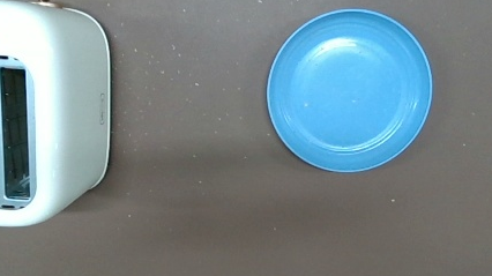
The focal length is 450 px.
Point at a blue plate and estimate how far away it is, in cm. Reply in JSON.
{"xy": [351, 76], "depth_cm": 55.4}
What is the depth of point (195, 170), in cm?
59.3
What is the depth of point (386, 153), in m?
0.559
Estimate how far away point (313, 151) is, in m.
0.567
